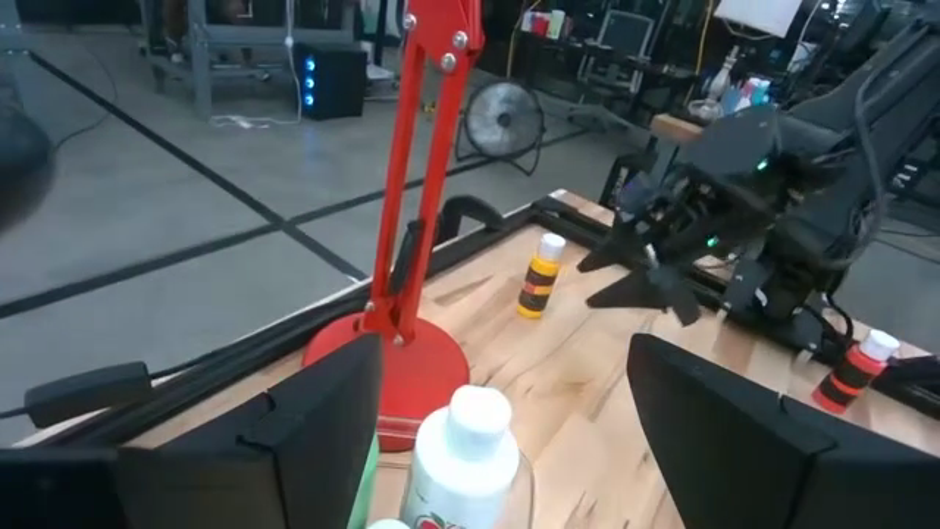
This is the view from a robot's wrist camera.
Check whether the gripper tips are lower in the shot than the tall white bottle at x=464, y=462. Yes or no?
no
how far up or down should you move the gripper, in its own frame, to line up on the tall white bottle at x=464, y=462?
9.7cm down
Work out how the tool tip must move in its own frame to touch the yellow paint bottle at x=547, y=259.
7.0cm right, 11.3cm down and 40.0cm forward
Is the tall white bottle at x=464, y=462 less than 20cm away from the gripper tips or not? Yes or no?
yes
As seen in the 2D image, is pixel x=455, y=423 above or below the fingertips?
below
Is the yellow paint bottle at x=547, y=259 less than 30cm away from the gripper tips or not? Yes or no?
no
